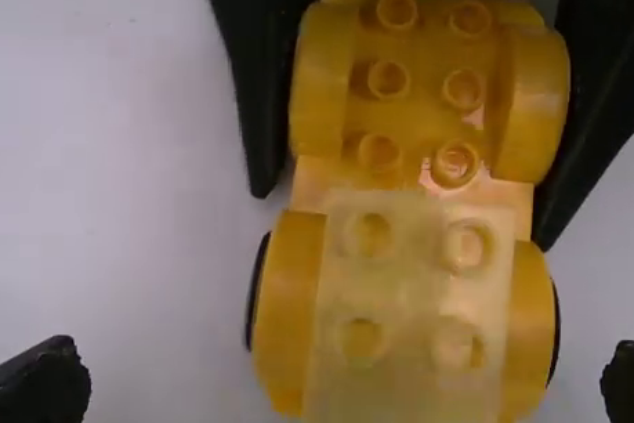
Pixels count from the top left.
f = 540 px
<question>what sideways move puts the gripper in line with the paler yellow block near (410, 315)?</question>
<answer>1.2 cm right</answer>
